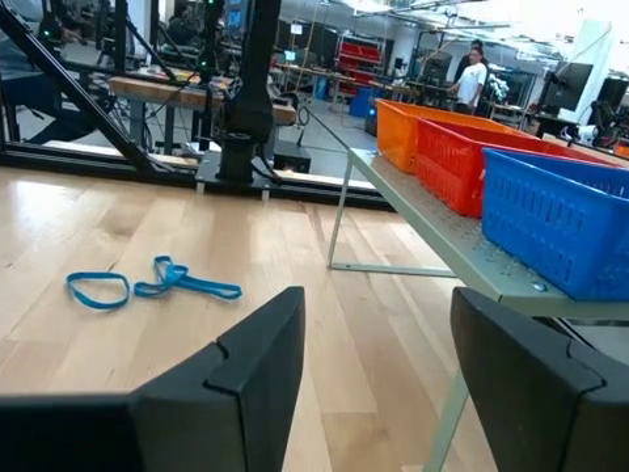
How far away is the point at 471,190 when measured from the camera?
1.015 ft

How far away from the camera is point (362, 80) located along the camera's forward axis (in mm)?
4181

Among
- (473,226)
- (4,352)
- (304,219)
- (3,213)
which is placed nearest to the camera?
(473,226)

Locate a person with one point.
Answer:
(469, 75)

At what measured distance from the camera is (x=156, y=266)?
0.479 metres

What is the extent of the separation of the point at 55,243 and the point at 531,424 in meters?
0.538

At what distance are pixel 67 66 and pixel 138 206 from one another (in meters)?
1.610

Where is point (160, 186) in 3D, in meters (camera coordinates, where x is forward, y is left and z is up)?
(0.710, 0.249, 0.080)

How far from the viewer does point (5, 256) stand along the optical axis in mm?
456

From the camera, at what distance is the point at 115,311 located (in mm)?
402

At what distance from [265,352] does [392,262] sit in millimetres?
531

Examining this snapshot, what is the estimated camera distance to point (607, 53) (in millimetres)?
3551

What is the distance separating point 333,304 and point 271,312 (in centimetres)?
38.5

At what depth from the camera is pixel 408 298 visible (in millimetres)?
508

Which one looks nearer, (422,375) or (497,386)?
(497,386)

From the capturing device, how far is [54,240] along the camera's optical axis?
0.502m

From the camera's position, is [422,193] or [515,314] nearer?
[515,314]

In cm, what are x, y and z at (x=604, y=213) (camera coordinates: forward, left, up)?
(18.6, -13.4, 1.1)
